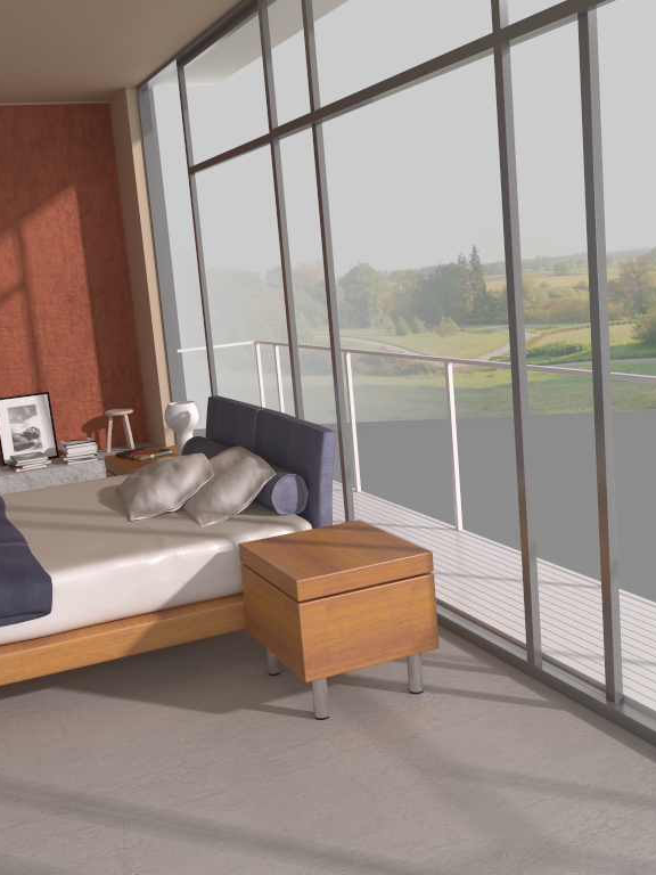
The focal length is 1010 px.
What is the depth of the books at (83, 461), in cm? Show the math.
Edges: (64, 462), (99, 460)
Physical size ≈ 28.1 cm
Size in the image = √((99 - 64)² + (462 - 460)²) = 35 px
Distance = focal length · physical size / size in the image = 1010 · 28.1 / 35 = 810.9 cm
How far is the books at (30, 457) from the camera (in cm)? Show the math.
Edges: (7, 460), (47, 456)
Physical size ≈ 32.4 cm
Size in the image = √((47 - 7)² + (460 - 456)²) = 40 px
Distance = focal length · physical size / size in the image = 1010 · 32.4 / 40 = 818.1 cm
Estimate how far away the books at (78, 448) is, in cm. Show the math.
Edges: (59, 448), (97, 447)
Physical size ≈ 31.7 cm
Size in the image = √((97 - 59)² + (448 - 447)²) = 38 px
Distance = focal length · physical size / size in the image = 1010 · 31.7 / 38 = 842.6 cm
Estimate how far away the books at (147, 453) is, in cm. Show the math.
Edges: (115, 456), (173, 451)
Physical size ≈ 37.4 cm
Size in the image = √((173 - 115)² + (456 - 451)²) = 58 px
Distance = focal length · physical size / size in the image = 1010 · 37.4 / 58 = 651.3 cm
